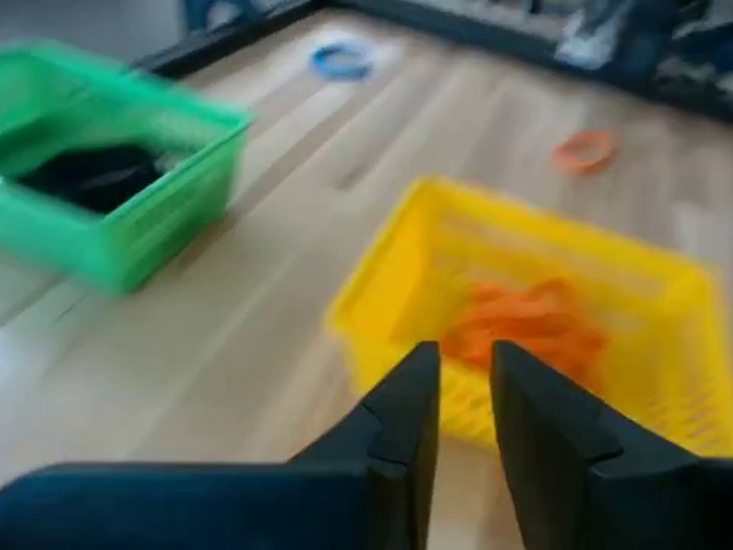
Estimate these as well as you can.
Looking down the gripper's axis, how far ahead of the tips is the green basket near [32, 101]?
21.1 cm.
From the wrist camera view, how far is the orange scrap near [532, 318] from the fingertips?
12.8 cm.
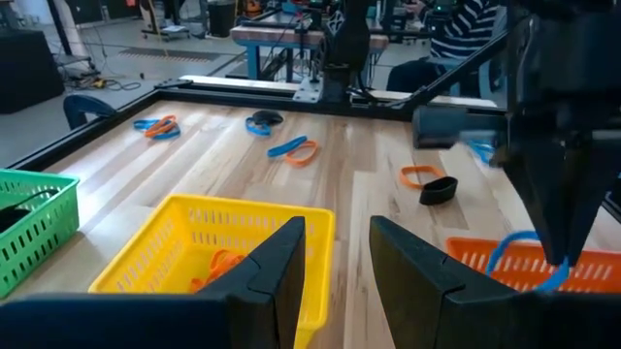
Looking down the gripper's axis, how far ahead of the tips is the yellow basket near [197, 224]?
16.2 cm.
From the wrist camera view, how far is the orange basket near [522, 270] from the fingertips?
22.6 cm.
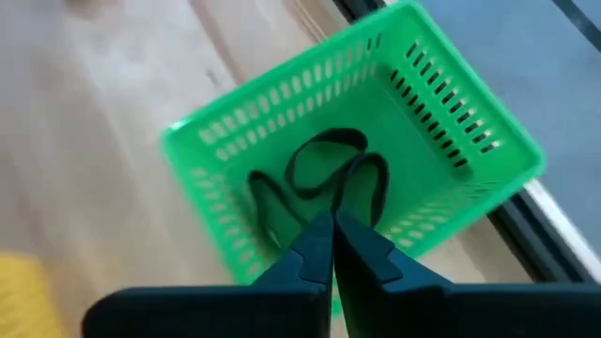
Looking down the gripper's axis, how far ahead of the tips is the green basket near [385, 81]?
11.8 cm.
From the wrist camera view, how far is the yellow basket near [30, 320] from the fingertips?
16.6 cm.
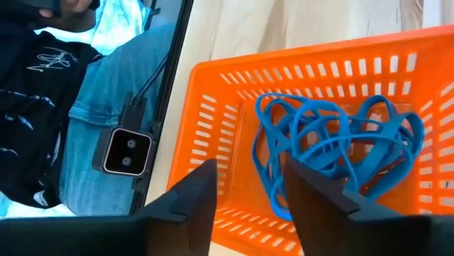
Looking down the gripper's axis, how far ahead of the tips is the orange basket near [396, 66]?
2.6 cm.
